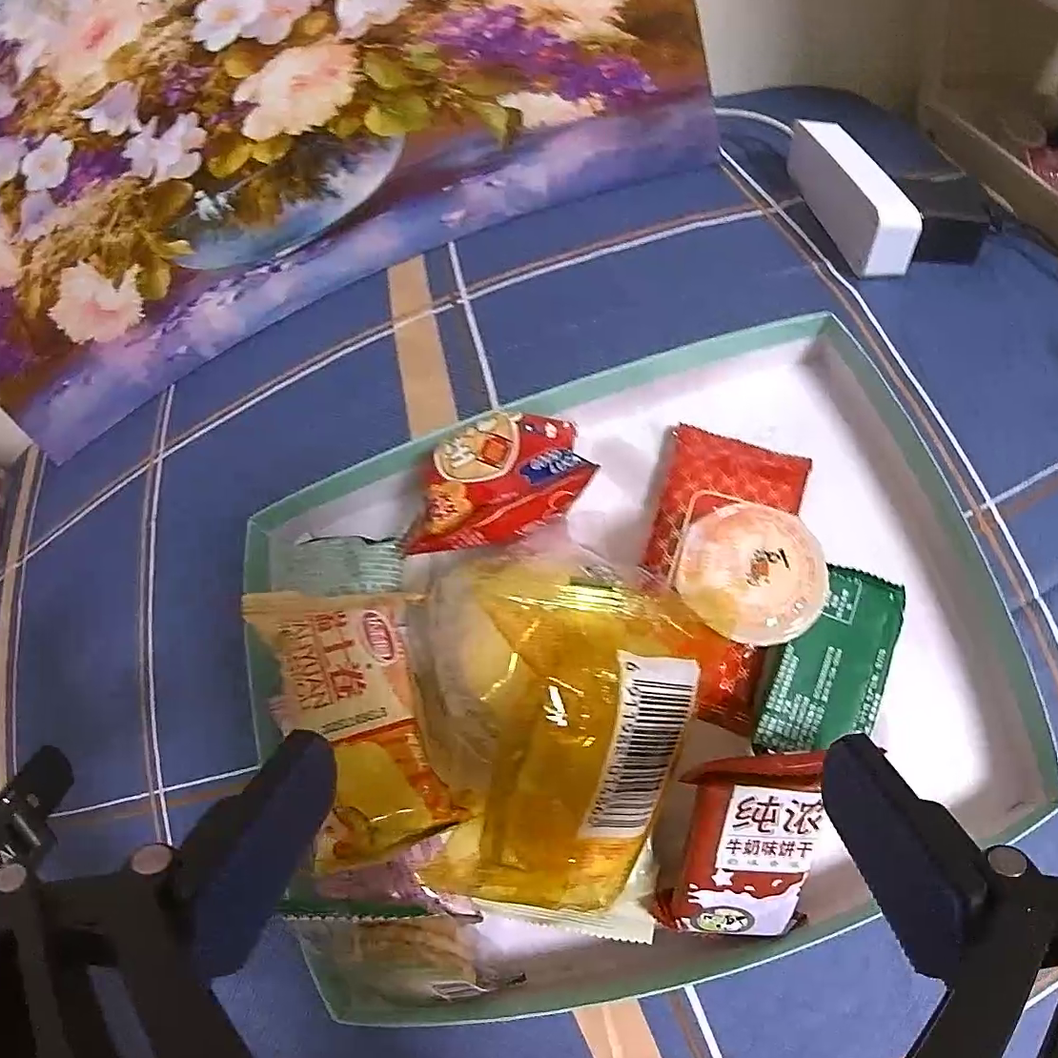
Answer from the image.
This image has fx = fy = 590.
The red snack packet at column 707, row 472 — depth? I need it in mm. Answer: The camera is 237 mm from the red snack packet at column 707, row 472.
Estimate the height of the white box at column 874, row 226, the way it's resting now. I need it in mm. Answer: Its top is 48 mm up.
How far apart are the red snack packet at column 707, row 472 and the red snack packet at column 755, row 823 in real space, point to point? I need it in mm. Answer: The distance is about 141 mm.
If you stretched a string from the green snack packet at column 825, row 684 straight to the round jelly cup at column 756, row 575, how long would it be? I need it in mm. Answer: roughly 47 mm
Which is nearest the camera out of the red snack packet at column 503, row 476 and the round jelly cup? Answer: The round jelly cup is nearer.
